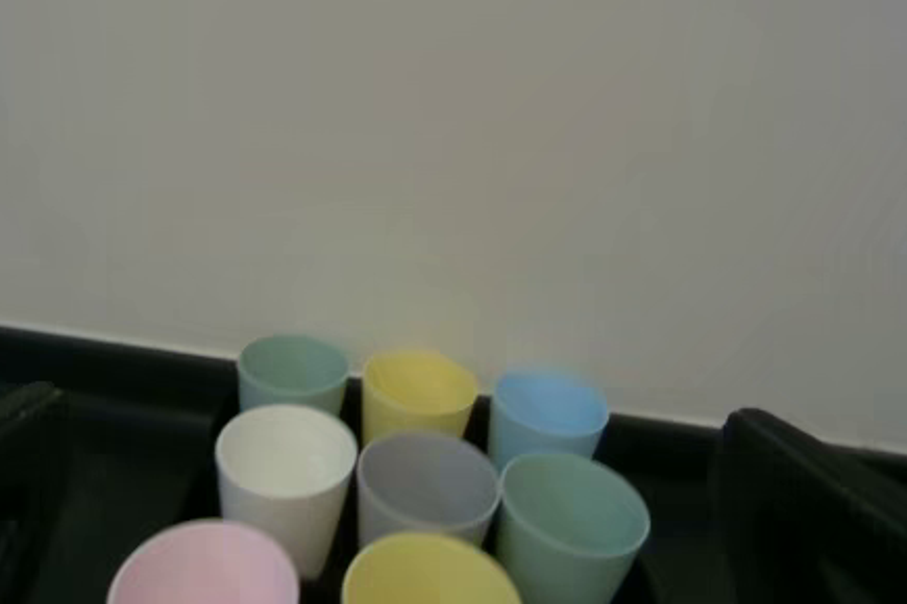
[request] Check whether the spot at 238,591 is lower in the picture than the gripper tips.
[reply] Yes.
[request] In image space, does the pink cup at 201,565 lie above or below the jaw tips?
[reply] The pink cup at 201,565 appears below the jaw tips in the picture.
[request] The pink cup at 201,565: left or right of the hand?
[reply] The answer is left.
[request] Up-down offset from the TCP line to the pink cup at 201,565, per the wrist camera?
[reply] Moving 8 inches down aligns it.
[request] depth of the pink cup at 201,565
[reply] Maybe 12 inches.
